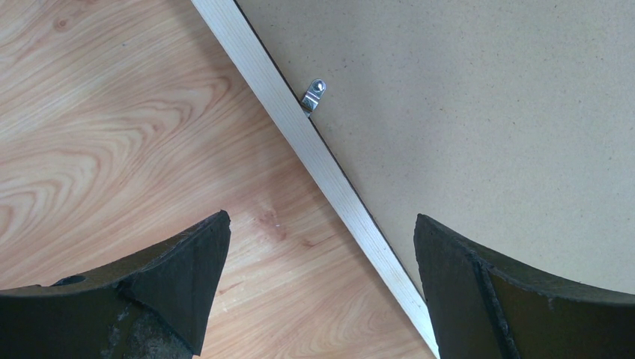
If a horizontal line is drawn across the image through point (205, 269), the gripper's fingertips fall above it.
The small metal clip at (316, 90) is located 9.5cm from the end effector's fingertips.
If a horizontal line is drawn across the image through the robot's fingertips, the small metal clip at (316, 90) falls above it.
